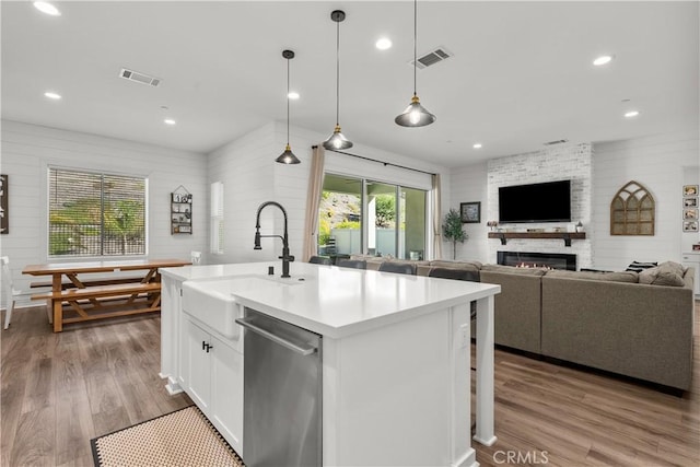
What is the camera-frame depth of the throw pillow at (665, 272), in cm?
253.5
